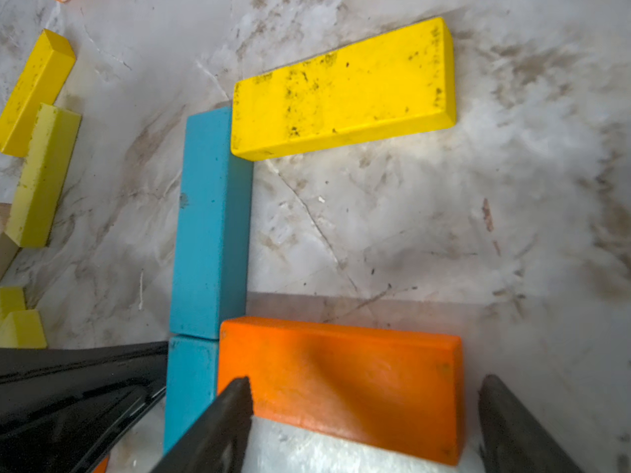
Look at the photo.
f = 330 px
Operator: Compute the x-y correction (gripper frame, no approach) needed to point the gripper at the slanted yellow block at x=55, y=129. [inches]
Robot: Aligning the claw with the slanted yellow block at x=55, y=129 in gripper coordinates takes 8.1 in left and 1.2 in up.
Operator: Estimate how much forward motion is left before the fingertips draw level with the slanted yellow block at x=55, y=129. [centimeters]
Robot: Estimated 15.4 cm.
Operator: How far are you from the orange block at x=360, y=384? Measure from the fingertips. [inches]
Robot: Something like 0.2 in.
